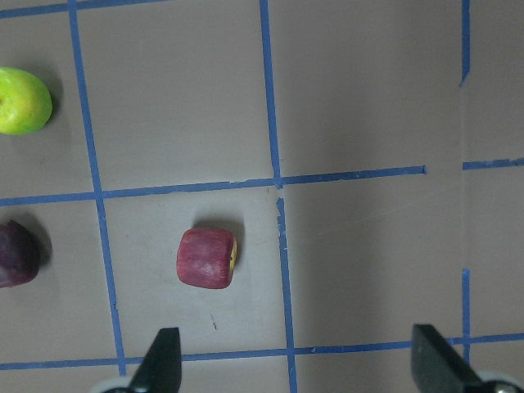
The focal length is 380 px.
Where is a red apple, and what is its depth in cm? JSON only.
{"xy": [205, 257], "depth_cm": 44.4}
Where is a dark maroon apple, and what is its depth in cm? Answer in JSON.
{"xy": [16, 254], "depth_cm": 47.1}
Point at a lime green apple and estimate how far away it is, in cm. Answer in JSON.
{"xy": [23, 101], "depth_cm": 43.5}
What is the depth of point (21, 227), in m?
0.499
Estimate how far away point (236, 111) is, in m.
0.485
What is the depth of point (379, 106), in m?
0.477
